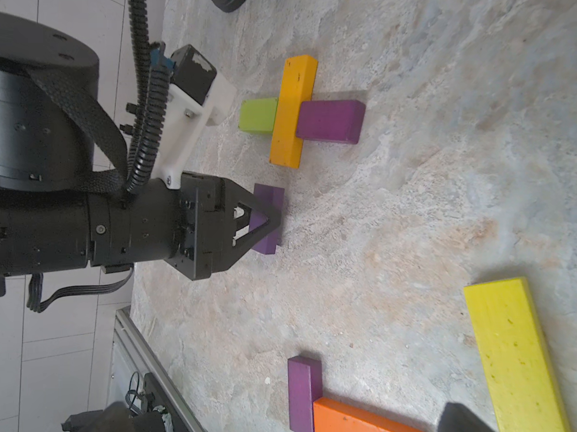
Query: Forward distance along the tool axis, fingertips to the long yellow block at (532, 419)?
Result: approx. 4.3 cm
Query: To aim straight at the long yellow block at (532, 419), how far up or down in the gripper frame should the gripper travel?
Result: 6.2 cm down
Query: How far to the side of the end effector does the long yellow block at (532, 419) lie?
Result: 12.5 cm to the right
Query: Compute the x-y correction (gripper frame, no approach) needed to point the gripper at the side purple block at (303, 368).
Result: 1.5 cm to the right; 13.3 cm down
